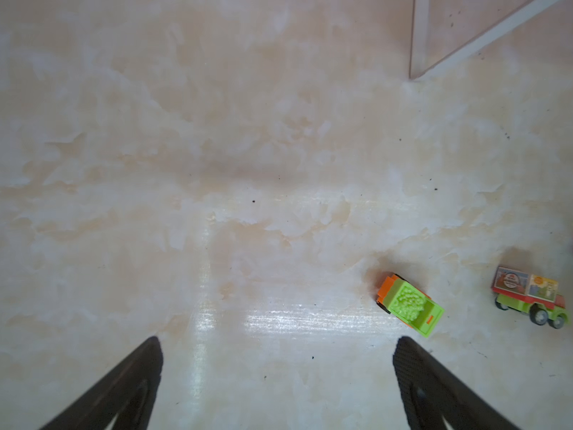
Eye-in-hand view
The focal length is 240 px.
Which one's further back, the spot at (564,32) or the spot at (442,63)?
the spot at (564,32)
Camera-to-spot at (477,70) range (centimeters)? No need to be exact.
21 centimetres
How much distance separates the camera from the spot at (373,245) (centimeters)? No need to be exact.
21 centimetres
